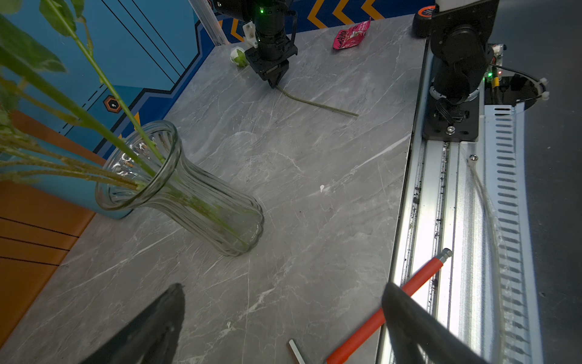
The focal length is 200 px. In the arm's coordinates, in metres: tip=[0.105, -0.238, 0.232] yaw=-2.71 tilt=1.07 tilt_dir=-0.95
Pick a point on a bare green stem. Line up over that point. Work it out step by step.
Bare green stem: at (314, 103)
Going straight down, the gripper lands at: (336, 311)
Gap right in the picture ≈ 0.008 m (as if seen from straight overhead; perspective puts the point's pixel left of the landing spot)
Gap up in the picture ≈ 0.374 m
Picture right, in the arm's axes = (cos(yaw), sin(yaw)) = (cos(-2.71), sin(-2.71)) = (-0.908, -0.418)
Picture up, in the arm's axes = (-sin(yaw), cos(yaw)) = (0.418, -0.908)
Move = gap right × picture right + gap up × picture up = 0.008 × (-0.908, -0.418) + 0.374 × (0.418, -0.908) = (0.149, -0.343) m
Goal = tip + move = (0.105, -0.238) + (0.149, -0.343) = (0.254, -0.581) m
Length of the move = √(0.149² + (-0.343)²) = 0.374 m
Lined up before moving (within 0.02 m)? 0.374 ≥ 0.02, so no
